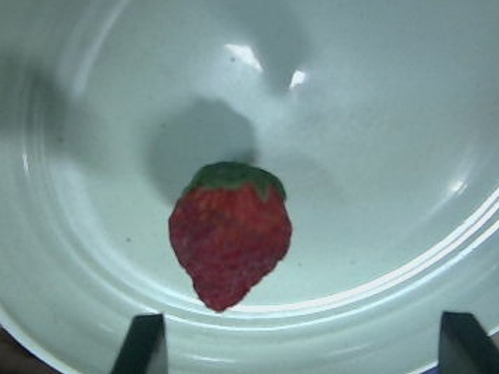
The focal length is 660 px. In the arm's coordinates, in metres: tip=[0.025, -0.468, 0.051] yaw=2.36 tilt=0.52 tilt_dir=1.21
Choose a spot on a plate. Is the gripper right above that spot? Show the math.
Plate: at (438, 31)
Spot straight below the gripper: (276, 253)
Offset right in the image: about 0.048 m
Offset up in the image: about 0.052 m
Image right, in the arm's axes = (cos(yaw), sin(yaw)) = (cos(2.36), sin(2.36)) = (-0.710, 0.704)
Image up, in the arm's axes = (-sin(yaw), cos(yaw)) = (-0.704, -0.710)
Move = offset right * image right + offset up * image up = 0.048 * (-0.710, 0.704) + 0.052 * (-0.704, -0.710) = (-0.071, -0.003) m
New position = tip + move = (0.025, -0.468) + (-0.071, -0.003) = (-0.046, -0.471) m
Length of the move = sqrt((-0.071)^2 + (-0.003)^2) = 0.071 m
Lined up (within 0.02 m)? 0.071 >= 0.02, so no
